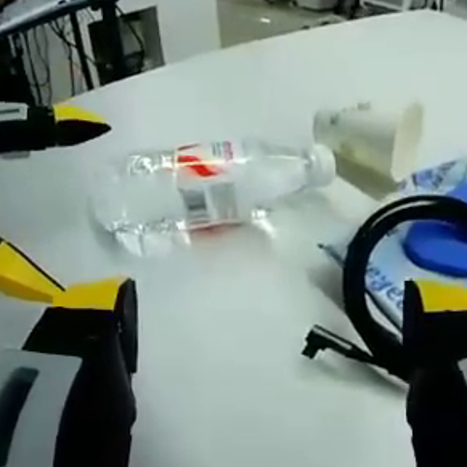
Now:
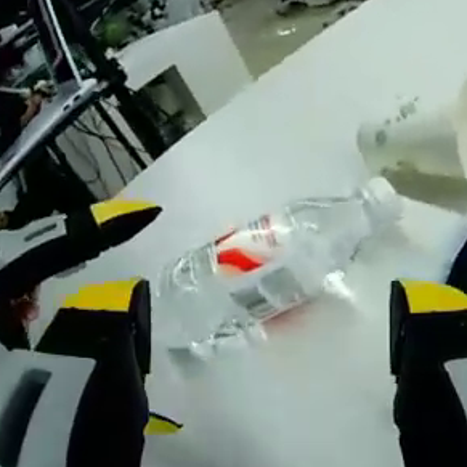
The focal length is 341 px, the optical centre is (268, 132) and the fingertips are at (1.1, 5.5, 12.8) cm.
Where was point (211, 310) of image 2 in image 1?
[157, 201]
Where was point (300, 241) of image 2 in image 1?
[251, 169]
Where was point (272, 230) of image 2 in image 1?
[231, 153]
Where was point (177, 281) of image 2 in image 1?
[136, 170]
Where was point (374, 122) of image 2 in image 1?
[332, 109]
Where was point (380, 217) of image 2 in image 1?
[315, 178]
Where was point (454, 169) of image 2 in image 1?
[384, 165]
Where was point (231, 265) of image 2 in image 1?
[189, 167]
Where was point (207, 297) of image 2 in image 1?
[158, 188]
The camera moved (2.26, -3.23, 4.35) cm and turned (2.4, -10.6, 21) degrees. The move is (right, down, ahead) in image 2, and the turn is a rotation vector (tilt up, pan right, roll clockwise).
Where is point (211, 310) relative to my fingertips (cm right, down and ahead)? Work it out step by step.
Match in image 1: (157, 201)
Lens distortion: too large to triangulate
Estimated depth ≈ 18.3 cm
Right of the camera ≈ -3.5 cm
Down from the camera ≈ 10.7 cm
From the fingertips = (right, down, depth) - fingertips = (-3.5, 10.7, 18.3) - (1.1, 5.5, 12.8) = (-4.6, 5.2, 5.5) cm
Between the fingers? no
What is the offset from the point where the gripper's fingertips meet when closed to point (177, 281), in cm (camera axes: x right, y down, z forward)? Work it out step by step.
Match in image 1: (136, 170)
Lens distortion: too large to triangulate
Estimated depth ≈ 19.1 cm
Right of the camera ≈ -5.7 cm
Down from the camera ≈ 9.2 cm
From the fingertips = (right, down, depth) - fingertips = (-5.7, 9.2, 19.1) - (1.1, 5.5, 12.8) = (-6.8, 3.7, 6.3) cm
Between the fingers? no
